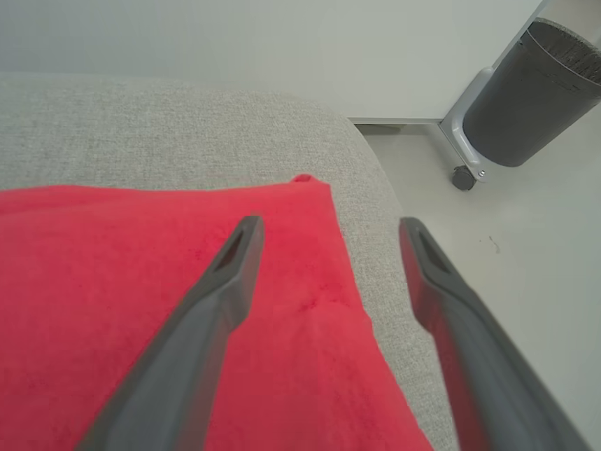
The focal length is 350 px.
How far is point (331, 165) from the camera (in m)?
0.282
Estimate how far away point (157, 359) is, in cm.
6.3
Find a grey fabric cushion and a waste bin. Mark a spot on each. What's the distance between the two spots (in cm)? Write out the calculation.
Grey fabric cushion: at (80, 129), depth: about 22.1 cm
Waste bin: at (534, 100), depth: about 81.5 cm
Difference across the image: about 70.5 cm
Depth difference = 81.5 - 22.1 = 59.4 cm
Total distance = sqrt(difference across the image^2 + depth difference^2) = sqrt(70.5^2 + 59.4^2) = 92.2 cm
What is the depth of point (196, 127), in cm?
25.8
